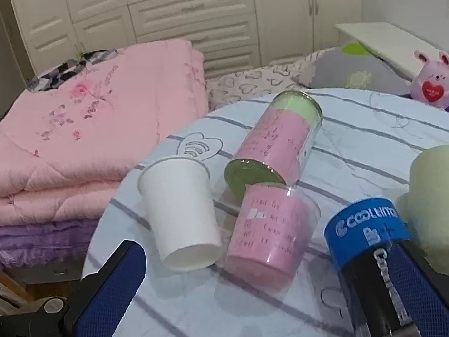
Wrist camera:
[INFO] the small pink cup at column 271, row 236 depth: 0.208 m.
[INFO] the small pink cup at column 271, row 236 distance from the pale green cup at column 445, row 207: 0.140 m.
[INFO] the white paper cup at column 181, row 217 overall length: 0.101 m.
[INFO] depth of the white paper cup at column 181, row 217: 0.223 m.
[INFO] the pale green cup at column 445, row 207 or the folded pink quilt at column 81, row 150 in front: The pale green cup.
